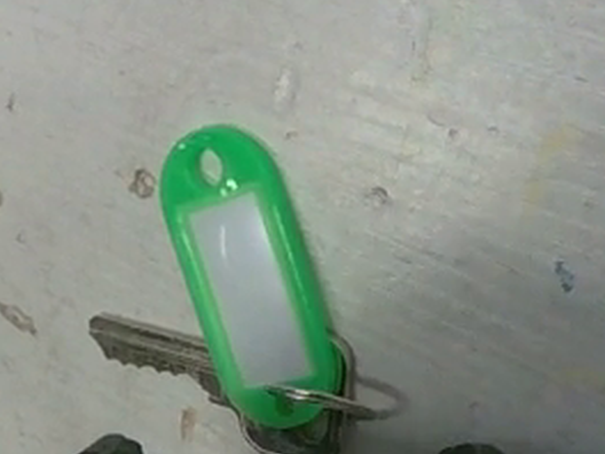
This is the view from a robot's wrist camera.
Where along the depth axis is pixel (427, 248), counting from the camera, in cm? 14.3 cm or so.
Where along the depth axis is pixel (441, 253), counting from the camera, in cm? 14.2 cm or so.
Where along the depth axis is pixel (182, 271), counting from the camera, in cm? 16.3 cm or so.
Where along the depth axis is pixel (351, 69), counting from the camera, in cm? 14.2 cm or so.
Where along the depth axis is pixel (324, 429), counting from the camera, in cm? 15.8 cm or so.
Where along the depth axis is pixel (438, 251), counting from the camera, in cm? 14.2 cm or so.
